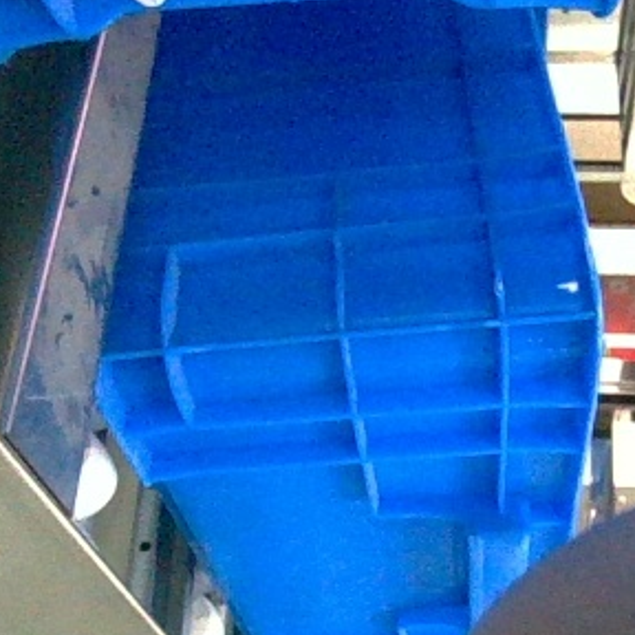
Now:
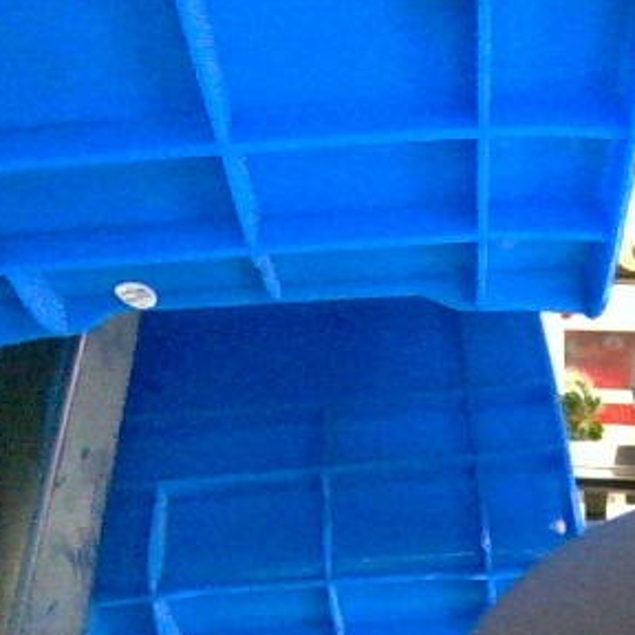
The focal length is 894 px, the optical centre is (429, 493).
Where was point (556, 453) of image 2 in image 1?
[568, 211]
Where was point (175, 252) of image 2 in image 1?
out of view
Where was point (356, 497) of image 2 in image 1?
[368, 256]
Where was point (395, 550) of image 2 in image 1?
[409, 304]
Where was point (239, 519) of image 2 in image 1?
[251, 279]
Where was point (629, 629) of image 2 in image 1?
on the gripper
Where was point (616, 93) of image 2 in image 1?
out of view
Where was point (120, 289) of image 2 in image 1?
out of view
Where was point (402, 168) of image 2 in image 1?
out of view
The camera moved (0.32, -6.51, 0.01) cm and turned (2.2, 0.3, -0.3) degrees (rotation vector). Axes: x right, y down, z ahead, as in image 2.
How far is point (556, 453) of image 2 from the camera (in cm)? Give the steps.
Match in image 1: (568, 211)
Lens distortion: small
Corrected for the turn = (568, 211) rotated by (-2.2, -0.3, 0.3) degrees = (563, 249)
Shift in y = 249 - 453 = -204 px
Pixels from centre = 249 - 493 = -244 px
Depth = (focal length * move down - pixels from centre * move ahead) / shift = (894 * (-6.51) - (-244) * 0.01) / (-204) = (-5819.94 - (-2.44)) / (-204) = -5817.5 / (-204) = 28.5 cm
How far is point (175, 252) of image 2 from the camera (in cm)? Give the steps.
Match in image 1: out of view, so can't triangulate
Depth by eye ~ 18.5 cm
